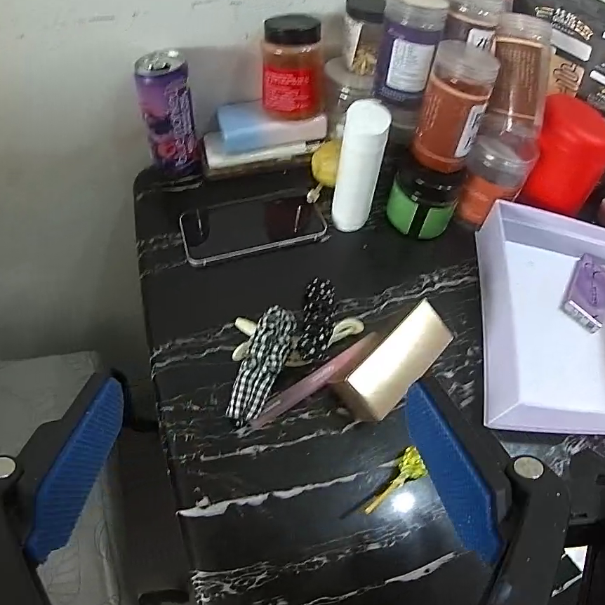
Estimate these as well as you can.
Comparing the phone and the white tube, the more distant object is the phone.
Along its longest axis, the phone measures 5.8in.
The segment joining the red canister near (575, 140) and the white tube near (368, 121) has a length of 8.9in.
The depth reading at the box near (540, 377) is 13.3in.
